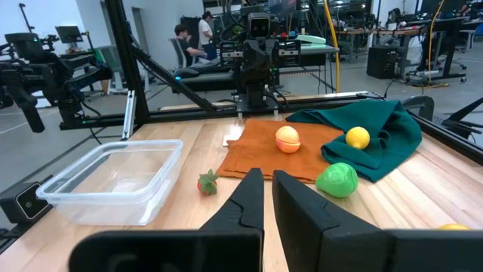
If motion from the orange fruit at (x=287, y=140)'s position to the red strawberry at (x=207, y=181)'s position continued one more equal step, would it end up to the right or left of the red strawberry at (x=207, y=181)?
left

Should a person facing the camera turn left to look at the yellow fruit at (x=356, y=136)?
yes

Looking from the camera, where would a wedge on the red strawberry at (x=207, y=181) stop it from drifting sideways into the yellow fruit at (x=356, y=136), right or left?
right

